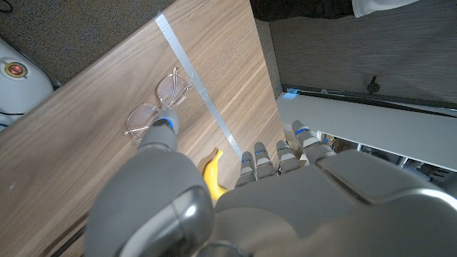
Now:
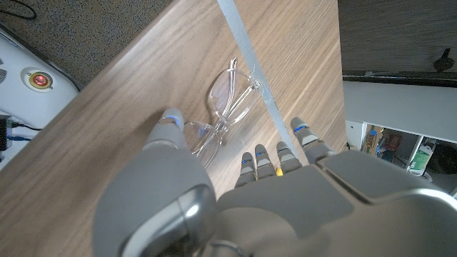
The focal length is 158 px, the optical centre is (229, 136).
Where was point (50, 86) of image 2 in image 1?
[24, 76]
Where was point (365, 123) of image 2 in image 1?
[320, 132]
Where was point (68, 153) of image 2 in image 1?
[62, 112]
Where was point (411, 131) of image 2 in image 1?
[354, 140]
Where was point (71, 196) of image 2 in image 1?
[61, 139]
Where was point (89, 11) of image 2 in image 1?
[67, 10]
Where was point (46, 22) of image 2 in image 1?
[21, 16]
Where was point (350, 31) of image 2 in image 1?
[308, 54]
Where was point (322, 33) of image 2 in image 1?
[248, 56]
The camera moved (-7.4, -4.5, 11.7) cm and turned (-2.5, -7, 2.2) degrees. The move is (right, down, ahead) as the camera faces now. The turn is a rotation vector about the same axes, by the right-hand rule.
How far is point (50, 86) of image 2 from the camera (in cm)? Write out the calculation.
Match in image 1: (24, 76)
Lens distortion: small, but non-square pixels can throw off triangulation
Estimated depth ≈ 47.1 cm
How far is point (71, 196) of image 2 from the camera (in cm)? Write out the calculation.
Match in image 1: (61, 139)
Lens distortion: small
Corrected for the turn = (61, 139) rotated by (2.5, 7, -2.2) degrees = (98, 138)
Shift in y = 138 - 196 = -58 px
Pixels from centre = 138 - 136 = 2 px
Depth = (focal length · move down - pixels from centre · move ahead) / shift = (158 · (-4.5) - 2 · 11.7) / (-58) = (-711 - 23.4) / (-58) = -734.4 / (-58) = 12.7 cm
